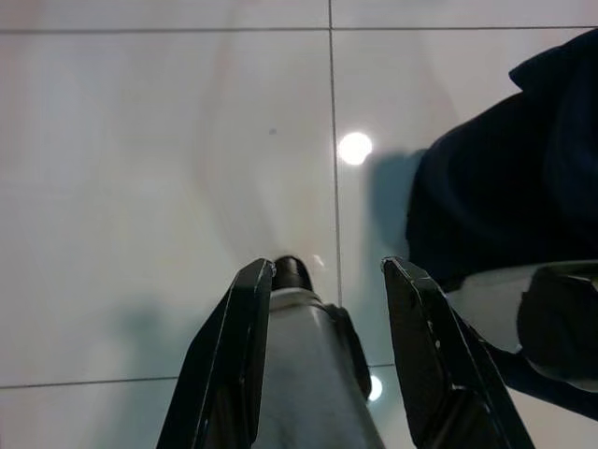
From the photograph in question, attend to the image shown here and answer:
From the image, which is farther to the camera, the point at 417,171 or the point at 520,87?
the point at 417,171

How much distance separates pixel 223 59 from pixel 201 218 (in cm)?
26.1

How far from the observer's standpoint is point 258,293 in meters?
0.09

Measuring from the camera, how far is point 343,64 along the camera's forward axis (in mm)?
622

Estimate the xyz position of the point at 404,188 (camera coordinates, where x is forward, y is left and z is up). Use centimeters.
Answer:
(63.4, -17.9, 5.5)

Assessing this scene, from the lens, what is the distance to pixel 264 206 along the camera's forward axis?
62.2 cm

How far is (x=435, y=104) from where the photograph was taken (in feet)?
2.07

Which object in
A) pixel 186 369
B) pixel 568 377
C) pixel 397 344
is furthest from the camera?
pixel 568 377

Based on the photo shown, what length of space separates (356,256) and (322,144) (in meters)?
0.20

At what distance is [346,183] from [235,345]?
0.56 m

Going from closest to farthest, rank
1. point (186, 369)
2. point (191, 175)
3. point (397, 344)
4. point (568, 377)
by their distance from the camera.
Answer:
point (186, 369)
point (397, 344)
point (568, 377)
point (191, 175)

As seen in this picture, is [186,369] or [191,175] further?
[191,175]

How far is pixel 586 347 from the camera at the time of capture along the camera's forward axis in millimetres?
259

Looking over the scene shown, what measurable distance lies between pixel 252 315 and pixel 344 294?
57.7 cm

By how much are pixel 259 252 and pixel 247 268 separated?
533 millimetres

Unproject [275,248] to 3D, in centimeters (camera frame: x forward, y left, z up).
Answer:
(63.0, 4.0, -4.6)

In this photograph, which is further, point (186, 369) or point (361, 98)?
point (361, 98)

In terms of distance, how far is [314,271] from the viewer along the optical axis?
63.7 cm

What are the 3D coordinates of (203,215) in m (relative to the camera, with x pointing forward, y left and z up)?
(0.617, 0.158, 0.008)

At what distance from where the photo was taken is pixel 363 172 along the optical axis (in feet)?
2.04

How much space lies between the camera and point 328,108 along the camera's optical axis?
62.0cm

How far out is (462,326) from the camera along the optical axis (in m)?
0.08

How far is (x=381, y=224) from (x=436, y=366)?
0.58 m
